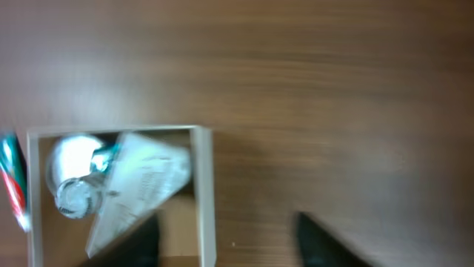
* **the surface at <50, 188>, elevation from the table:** 85 millimeters
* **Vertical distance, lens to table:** 351 millimeters
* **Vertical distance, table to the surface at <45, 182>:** 87 millimeters
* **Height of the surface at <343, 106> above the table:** 0 millimeters
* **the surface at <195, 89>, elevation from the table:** 0 millimeters
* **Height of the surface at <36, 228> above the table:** 96 millimeters
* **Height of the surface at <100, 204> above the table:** 165 millimeters
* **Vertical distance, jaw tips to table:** 255 millimeters
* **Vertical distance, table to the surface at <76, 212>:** 176 millimeters
